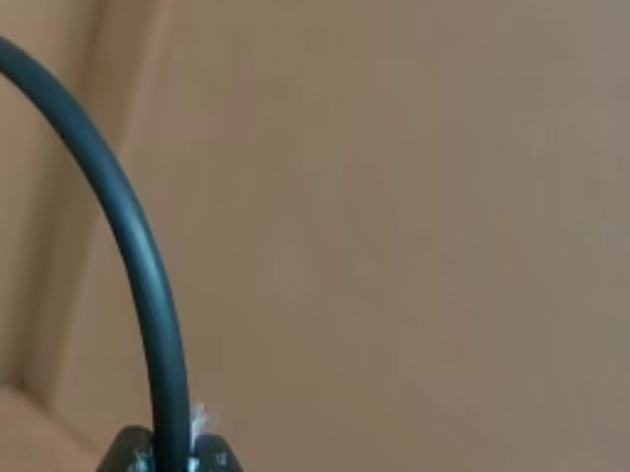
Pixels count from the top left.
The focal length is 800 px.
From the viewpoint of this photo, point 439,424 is 58.4 cm away.
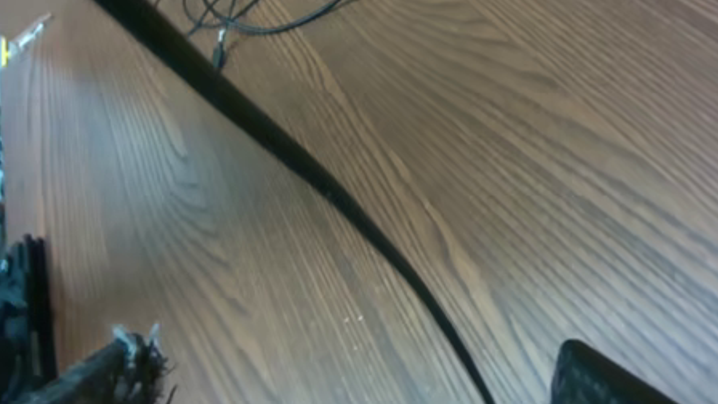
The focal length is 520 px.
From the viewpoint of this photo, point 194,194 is 48.6 cm away.
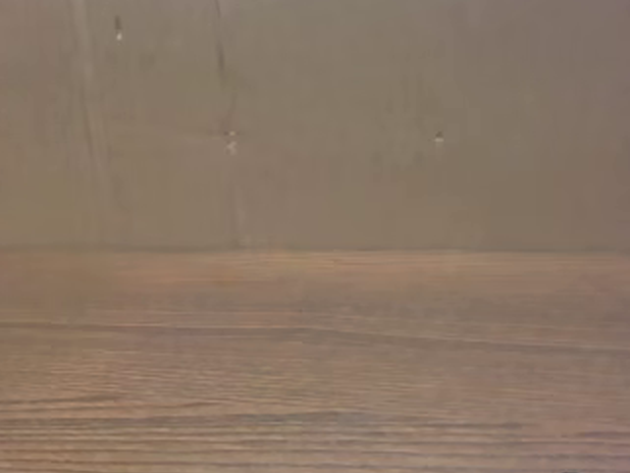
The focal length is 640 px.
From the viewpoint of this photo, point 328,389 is 43.1 cm away.
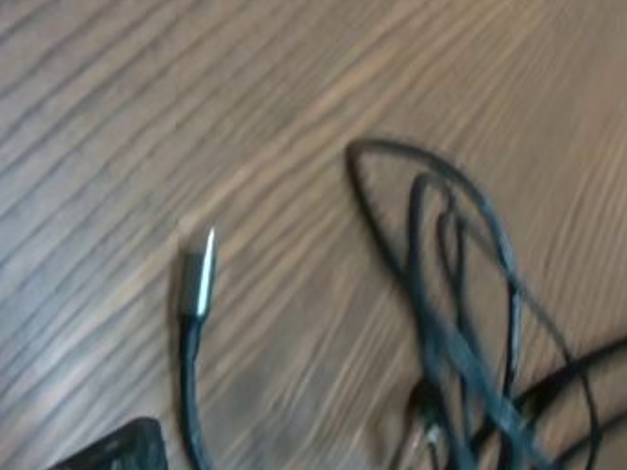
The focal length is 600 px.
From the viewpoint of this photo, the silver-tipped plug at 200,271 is 22.9 cm away.
